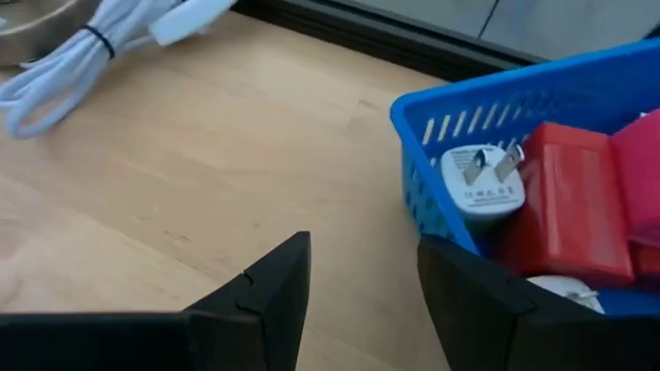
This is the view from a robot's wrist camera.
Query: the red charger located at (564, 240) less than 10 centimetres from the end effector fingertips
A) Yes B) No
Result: A
